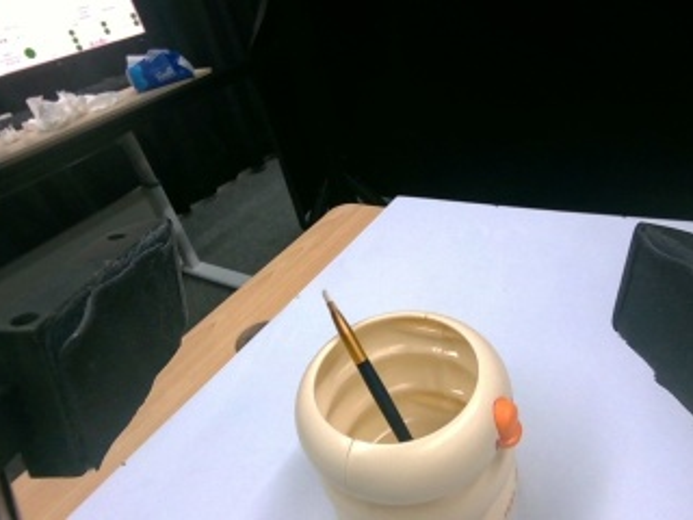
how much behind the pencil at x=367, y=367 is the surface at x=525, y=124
682 mm

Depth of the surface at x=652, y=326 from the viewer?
80 mm

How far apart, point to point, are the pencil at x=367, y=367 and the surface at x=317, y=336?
181 mm

